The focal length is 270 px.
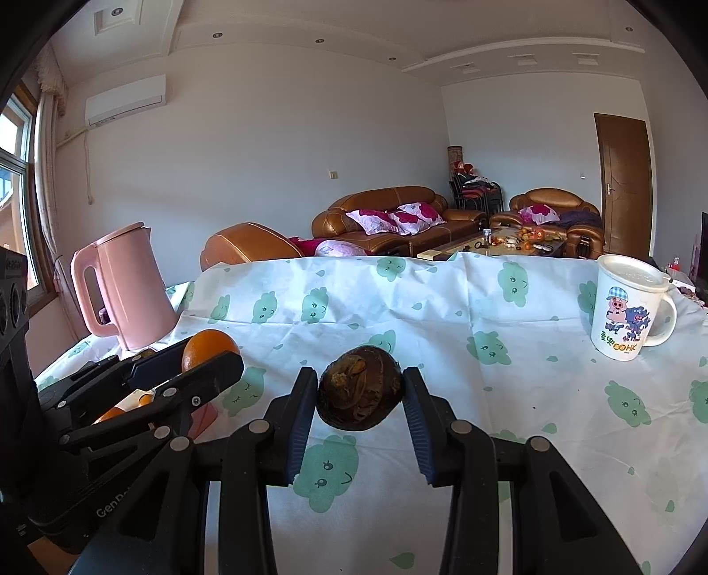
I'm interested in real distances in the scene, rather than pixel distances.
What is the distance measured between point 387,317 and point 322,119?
9.985ft

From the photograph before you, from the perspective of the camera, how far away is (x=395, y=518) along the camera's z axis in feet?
0.412

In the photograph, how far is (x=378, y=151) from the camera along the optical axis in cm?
308.1

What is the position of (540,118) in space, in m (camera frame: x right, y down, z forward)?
(2.673, -2.731, 2.578)

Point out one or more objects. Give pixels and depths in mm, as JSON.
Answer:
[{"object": "brown fruit", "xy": [359, 388], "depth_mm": 106}]

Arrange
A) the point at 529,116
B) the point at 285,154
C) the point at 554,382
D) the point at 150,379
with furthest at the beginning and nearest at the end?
the point at 529,116 → the point at 285,154 → the point at 554,382 → the point at 150,379

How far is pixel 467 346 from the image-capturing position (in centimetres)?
27.2

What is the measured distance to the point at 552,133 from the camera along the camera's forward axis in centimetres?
254.5

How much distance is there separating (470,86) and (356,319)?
4936mm

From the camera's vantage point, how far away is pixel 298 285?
0.419 metres

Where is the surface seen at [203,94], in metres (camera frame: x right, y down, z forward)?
(-1.440, -1.968, 1.657)

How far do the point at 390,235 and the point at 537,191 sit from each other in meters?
2.459

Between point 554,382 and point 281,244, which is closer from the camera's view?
point 554,382

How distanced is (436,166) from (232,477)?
4.587 metres

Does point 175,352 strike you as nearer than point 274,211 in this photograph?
Yes

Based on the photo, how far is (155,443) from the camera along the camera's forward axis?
0.062 m

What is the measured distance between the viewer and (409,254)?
92.18 inches

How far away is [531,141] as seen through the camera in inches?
112.83
